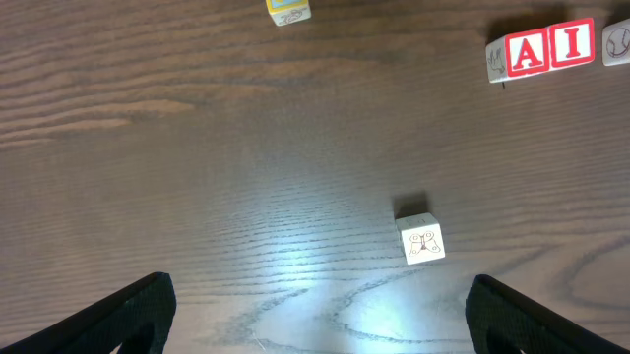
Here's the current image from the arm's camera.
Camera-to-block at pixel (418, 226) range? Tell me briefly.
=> Roughly 24.7 cm.
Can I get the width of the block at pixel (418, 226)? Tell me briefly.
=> Around 3.0 cm, I'd say.
